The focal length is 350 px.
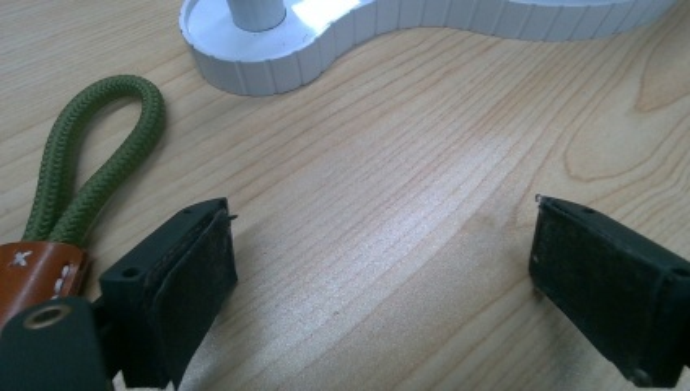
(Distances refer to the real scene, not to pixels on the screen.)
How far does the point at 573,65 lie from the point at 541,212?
3.49 inches

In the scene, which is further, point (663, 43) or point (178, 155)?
point (663, 43)

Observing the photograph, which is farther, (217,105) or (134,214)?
(217,105)

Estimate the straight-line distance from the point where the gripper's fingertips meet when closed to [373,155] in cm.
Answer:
2.0

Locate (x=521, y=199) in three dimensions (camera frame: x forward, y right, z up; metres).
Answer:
(0.108, 0.055, -0.001)

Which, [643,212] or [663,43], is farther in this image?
[663,43]

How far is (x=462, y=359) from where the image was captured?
0.285ft

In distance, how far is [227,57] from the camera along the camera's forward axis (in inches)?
4.68

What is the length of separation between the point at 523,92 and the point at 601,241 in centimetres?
8.1

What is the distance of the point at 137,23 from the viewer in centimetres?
14.9

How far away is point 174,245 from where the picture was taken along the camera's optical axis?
6.5 centimetres

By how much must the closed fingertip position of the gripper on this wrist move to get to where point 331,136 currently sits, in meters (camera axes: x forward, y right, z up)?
(0.008, -0.015, 0.027)

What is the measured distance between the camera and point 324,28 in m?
0.124

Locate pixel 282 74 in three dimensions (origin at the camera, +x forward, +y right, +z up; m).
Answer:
(0.123, -0.021, 0.042)

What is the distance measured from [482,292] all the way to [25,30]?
0.666 feet

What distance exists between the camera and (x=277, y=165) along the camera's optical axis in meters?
0.115

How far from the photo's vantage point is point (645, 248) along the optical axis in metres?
0.061

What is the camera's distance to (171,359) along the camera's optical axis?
0.062m

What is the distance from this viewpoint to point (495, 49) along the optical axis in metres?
0.141

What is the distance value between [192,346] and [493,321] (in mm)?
72

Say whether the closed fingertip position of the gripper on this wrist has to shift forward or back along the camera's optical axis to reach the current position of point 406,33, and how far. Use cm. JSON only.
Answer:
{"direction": "forward", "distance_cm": 3.3}

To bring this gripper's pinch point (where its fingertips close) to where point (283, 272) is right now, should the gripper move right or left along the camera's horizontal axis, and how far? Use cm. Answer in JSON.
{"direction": "left", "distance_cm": 2.7}

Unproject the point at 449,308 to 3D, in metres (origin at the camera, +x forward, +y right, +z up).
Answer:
(0.093, 0.028, -0.030)

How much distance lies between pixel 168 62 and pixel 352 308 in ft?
0.385

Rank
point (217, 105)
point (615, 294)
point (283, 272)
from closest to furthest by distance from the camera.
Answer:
1. point (615, 294)
2. point (283, 272)
3. point (217, 105)

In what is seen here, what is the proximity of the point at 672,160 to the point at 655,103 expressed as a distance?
0.026 metres

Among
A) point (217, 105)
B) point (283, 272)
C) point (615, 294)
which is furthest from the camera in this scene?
point (217, 105)
